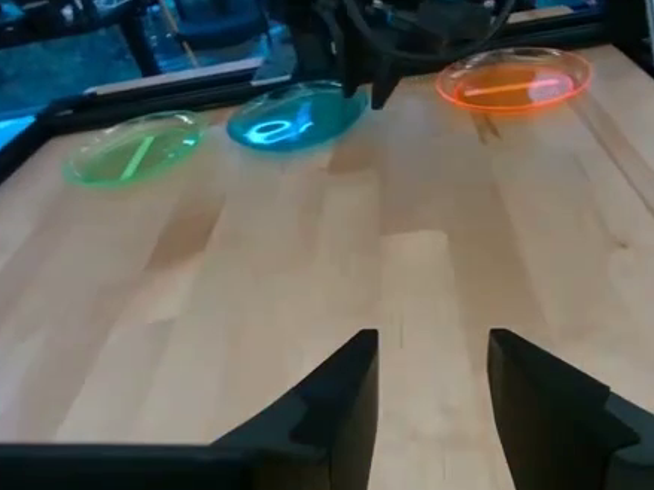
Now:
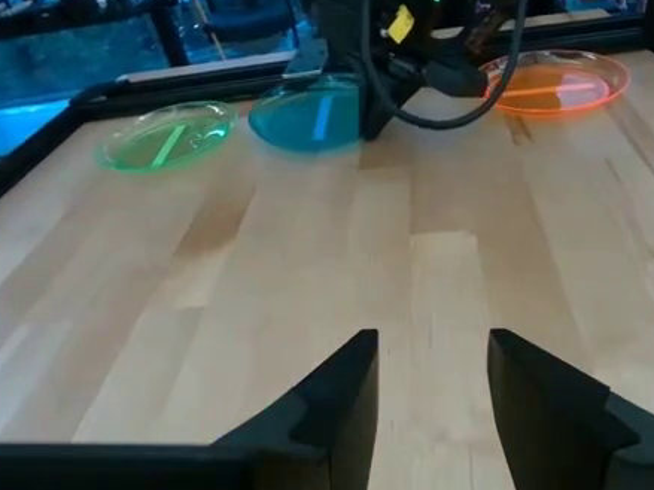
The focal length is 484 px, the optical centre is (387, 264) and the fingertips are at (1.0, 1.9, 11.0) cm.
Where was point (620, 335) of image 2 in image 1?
[588, 324]
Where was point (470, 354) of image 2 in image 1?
[442, 352]
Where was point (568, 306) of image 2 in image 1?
[536, 298]
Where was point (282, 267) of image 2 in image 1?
[254, 275]
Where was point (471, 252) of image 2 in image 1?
[442, 251]
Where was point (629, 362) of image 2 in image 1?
[596, 349]
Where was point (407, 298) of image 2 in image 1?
[379, 301]
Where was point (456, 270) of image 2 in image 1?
[427, 270]
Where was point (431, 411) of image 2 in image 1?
[401, 410]
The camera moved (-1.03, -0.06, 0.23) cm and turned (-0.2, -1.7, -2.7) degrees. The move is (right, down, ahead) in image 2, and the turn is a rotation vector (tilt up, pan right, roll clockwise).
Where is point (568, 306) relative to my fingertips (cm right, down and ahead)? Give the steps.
In image 1: (536, 298)
Lens distortion: small
With the camera's turn undone = (536, 298) rotated by (0.2, 1.7, 2.7) degrees = (550, 304)
Shift in x = 550 − 568 = -18 px
Pixels from centre = 550 − 387 = 163 px
Depth = (focal length × move right − pixels from centre × move ahead) / shift = (484 × (-1.03) − 163 × 0.23) / (-18) = (-498.52 − 37.49) / (-18) = -536.01 / (-18) = 29.8 cm
Right of the camera = (x − centre x) × depth / focal length = (568 − 387) × 29.8 / 484 = 11.1 cm
Down from the camera = (y − centre y) × depth / focal length = (306 − 264) × 29.8 / 484 = 2.6 cm
Offset = (right, down, depth) − fingertips = (11.1, 2.6, 29.8) − (1.0, 1.9, 11.0) = (10.1, 0.7, 18.8) cm
Is that point where the fingertips would close? no
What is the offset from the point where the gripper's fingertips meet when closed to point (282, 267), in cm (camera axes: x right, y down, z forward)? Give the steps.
In image 1: (254, 275)
Lens distortion: small
With the camera's turn undone = (254, 275) rotated by (0.2, 1.7, 2.7) degrees = (269, 267)
Shift in x = 269 − 282 = -13 px
Pixels from centre = 269 − 387 = -118 px
Depth = (focal length × move right − pixels from centre × move ahead) / shift = (484 × (-1.03) − (-118) × 0.23) / (-13) = (-498.52 − (-27.14)) / (-13) = -471.38 / (-13) = 36.3 cm
Right of the camera = (x − centre x) × depth / focal length = (282 − 387) × 36.3 / 484 = -7.9 cm
Down from the camera = (y − centre y) × depth / focal length = (267 − 264) × 36.3 / 484 = 0.2 cm
Offset = (right, down, depth) − fingertips = (-7.9, 0.2, 36.3) − (1.0, 1.9, 11.0) = (-8.9, -1.7, 25.3) cm
Is that point where the fingertips would close? no
